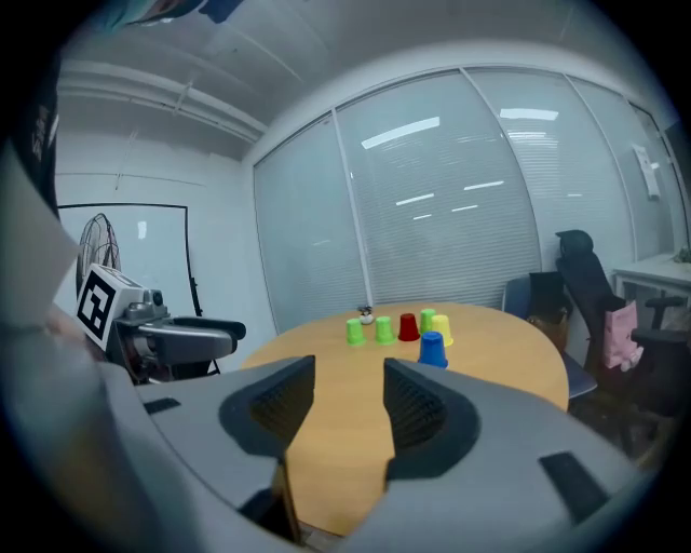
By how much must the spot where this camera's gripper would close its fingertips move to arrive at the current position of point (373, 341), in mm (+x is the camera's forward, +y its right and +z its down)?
(420, 94, 171)

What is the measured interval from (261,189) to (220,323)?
5.845 ft

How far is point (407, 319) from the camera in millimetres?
488

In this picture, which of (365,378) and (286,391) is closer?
(286,391)

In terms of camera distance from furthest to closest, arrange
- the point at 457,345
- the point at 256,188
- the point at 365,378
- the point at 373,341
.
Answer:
1. the point at 256,188
2. the point at 373,341
3. the point at 457,345
4. the point at 365,378

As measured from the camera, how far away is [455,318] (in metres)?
0.579

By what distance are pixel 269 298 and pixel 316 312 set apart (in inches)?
23.92

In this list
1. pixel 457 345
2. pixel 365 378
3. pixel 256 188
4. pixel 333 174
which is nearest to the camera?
pixel 365 378

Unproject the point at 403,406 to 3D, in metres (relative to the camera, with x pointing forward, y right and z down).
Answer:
(0.082, 0.034, 0.081)

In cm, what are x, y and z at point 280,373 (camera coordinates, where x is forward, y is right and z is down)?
(8.2, -3.9, 5.7)

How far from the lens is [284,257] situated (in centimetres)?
140.4

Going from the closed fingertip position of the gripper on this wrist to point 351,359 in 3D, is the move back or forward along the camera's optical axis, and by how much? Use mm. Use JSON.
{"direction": "forward", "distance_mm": 333}

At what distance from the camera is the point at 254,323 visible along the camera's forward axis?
4.864ft

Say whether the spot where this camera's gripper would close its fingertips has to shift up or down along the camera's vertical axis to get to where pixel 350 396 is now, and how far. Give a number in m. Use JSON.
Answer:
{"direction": "down", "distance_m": 0.195}

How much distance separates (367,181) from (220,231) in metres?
1.456

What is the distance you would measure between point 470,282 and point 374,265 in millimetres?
598

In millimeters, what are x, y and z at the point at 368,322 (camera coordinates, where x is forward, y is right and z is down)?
(701, 94, 206)

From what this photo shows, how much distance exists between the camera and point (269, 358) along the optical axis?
1.649 feet

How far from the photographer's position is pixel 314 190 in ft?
3.930

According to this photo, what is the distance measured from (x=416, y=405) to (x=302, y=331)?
76.9cm

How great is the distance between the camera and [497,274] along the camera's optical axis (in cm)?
73.0

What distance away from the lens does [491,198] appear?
0.691 m

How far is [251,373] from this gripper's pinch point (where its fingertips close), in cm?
5.6

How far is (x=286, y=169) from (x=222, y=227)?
86.1 cm

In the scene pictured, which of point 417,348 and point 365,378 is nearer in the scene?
point 365,378

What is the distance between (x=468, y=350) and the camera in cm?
35.1

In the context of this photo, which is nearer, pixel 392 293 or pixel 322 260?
pixel 392 293
